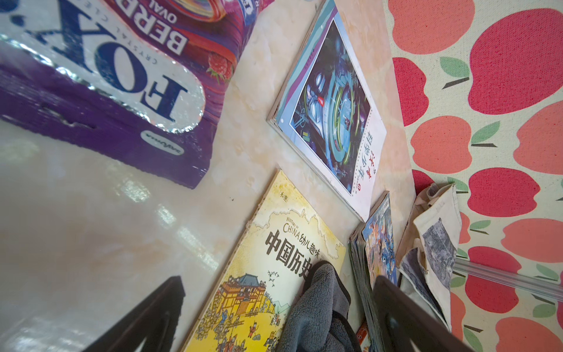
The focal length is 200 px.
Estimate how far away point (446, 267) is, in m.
0.58
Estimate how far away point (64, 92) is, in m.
0.09
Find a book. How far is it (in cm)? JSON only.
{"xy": [325, 118], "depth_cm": 25.1}
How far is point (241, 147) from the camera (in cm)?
17.0
